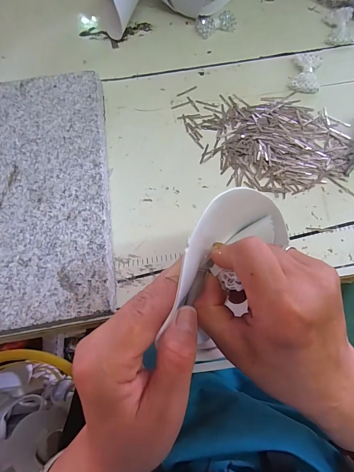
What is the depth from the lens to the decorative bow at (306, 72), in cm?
40.1
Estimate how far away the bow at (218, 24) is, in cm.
43.6
